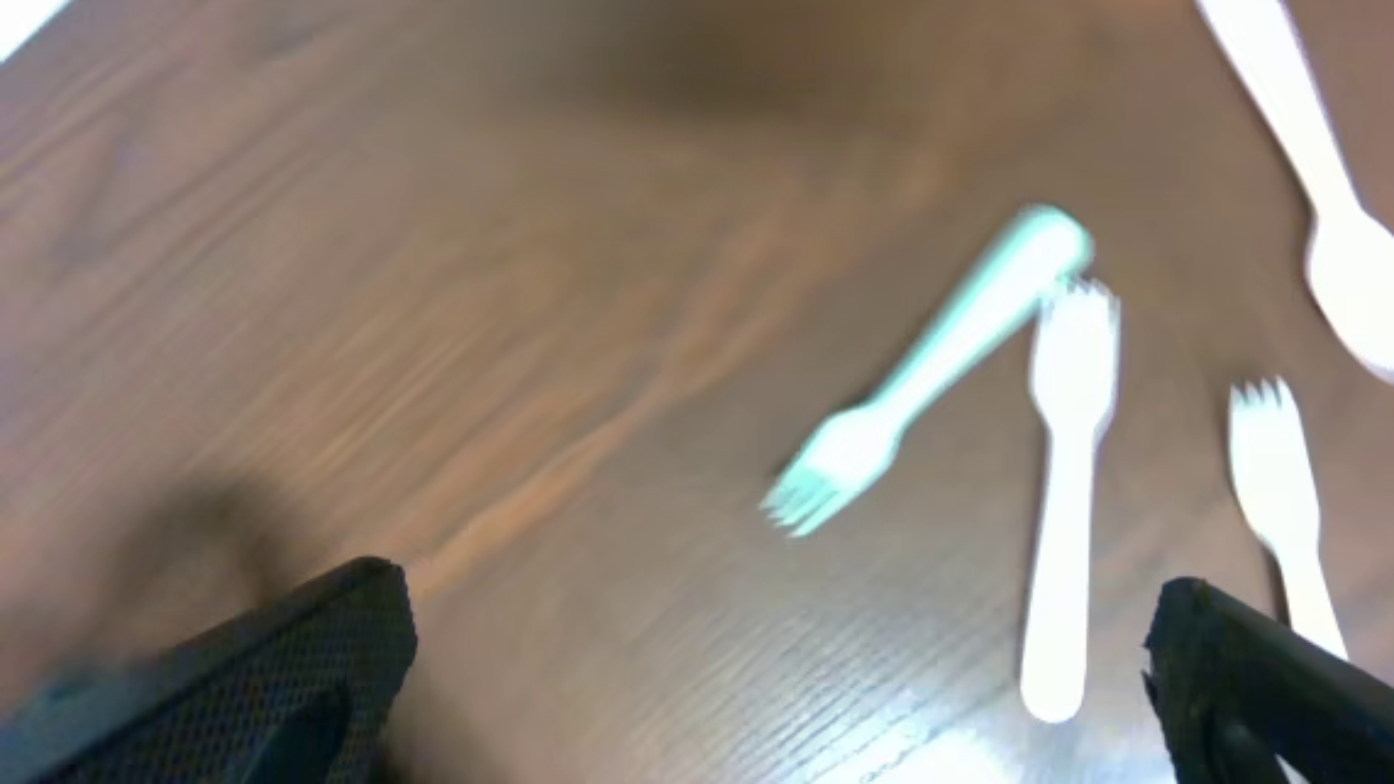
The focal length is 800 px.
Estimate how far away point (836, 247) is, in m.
0.32
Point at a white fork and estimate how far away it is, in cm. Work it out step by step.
Pixel: (1070, 357)
Edge pixels: (1051, 722), (1080, 283)
Size in the image = sqrt((1080 - 1051)^2 + (722 - 283)^2) = 440 px
Physical size ≈ 16.6 cm
Distance = focal length * physical size / size in the image = 800 * 16.6 / 440 = 30.2 cm
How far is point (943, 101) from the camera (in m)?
0.32
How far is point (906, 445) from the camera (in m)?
0.31
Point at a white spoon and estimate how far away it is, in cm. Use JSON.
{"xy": [1370, 296], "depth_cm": 28.7}
